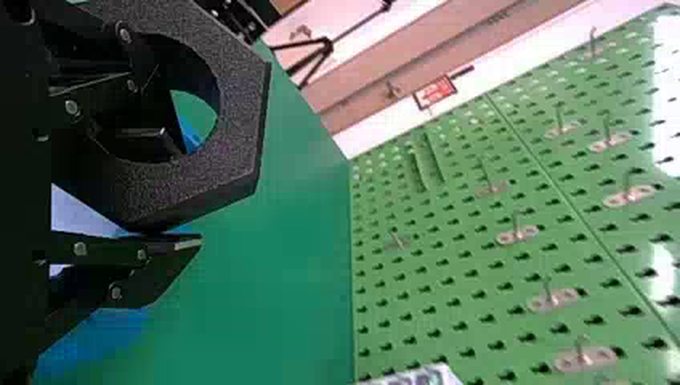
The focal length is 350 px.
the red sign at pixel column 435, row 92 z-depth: 57.7 inches
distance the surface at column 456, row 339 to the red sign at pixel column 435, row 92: 43.9 inches
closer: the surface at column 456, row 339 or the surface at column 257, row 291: the surface at column 257, row 291
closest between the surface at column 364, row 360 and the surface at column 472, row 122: the surface at column 364, row 360
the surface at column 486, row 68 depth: 54.5 inches
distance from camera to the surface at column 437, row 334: 25.9 inches
